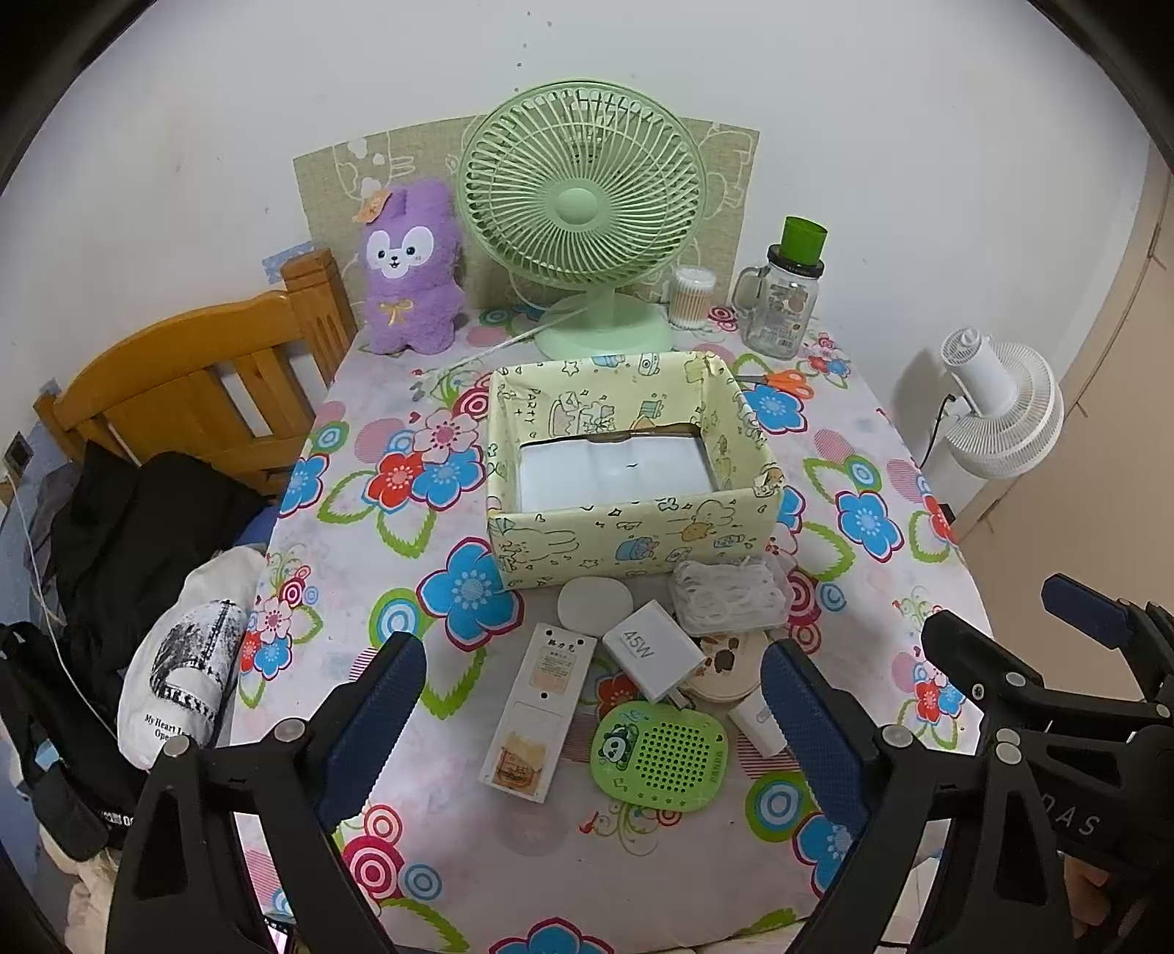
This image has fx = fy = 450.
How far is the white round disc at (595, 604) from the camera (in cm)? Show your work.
Actual span ≈ 4.3 cm
Endpoints: (590, 635), (600, 578)
Apparent span = sqrt((600 - 590)^2 + (635 - 578)^2) = 58 px
Distance from the camera = focal length * actual span / apparent span = 450 * 4.3 / 58 = 33.4 cm
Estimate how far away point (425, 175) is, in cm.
41.3
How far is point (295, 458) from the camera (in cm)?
71.5
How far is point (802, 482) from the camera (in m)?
0.411
